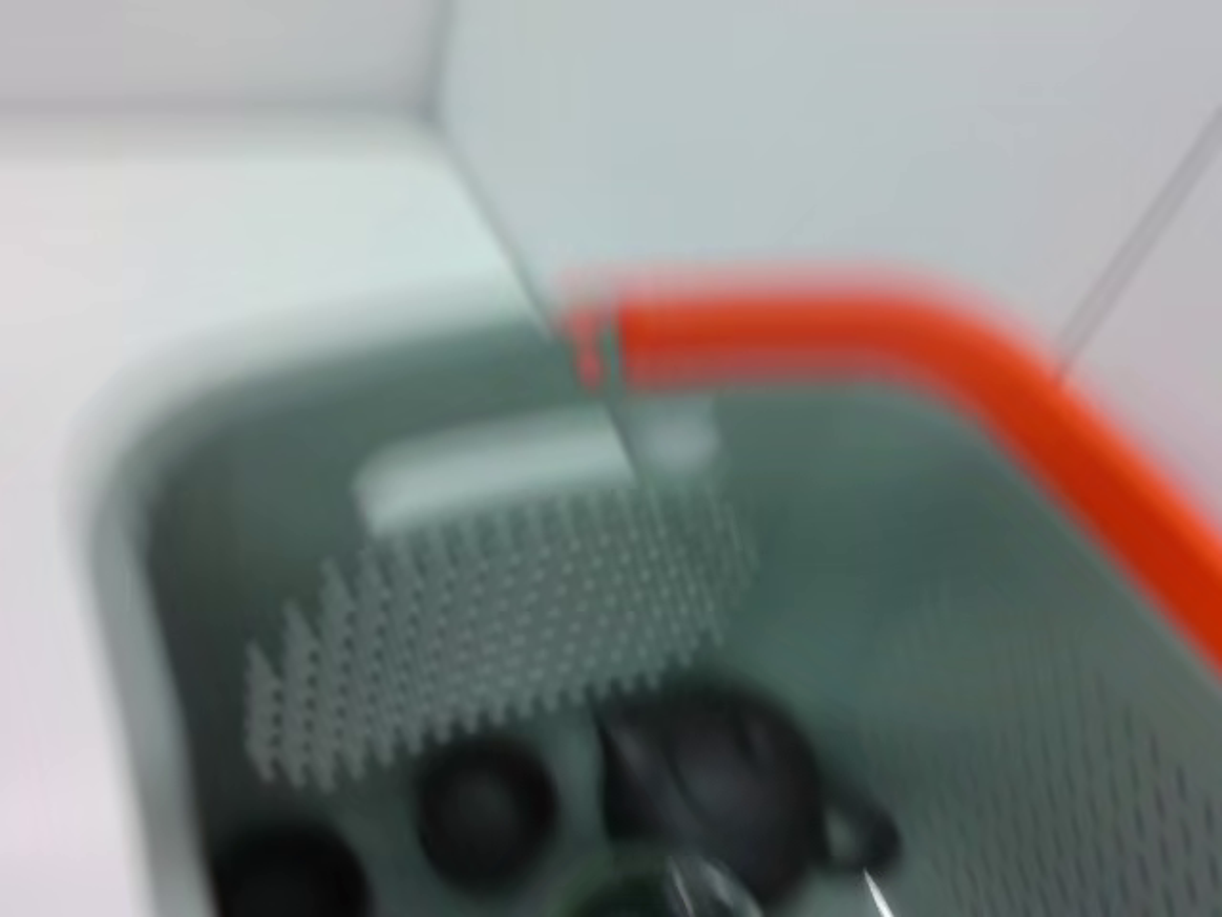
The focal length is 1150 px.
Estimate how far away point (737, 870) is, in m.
0.37
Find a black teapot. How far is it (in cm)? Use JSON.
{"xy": [711, 772], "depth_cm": 37.8}
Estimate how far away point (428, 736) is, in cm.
38.8
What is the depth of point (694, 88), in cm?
45.8
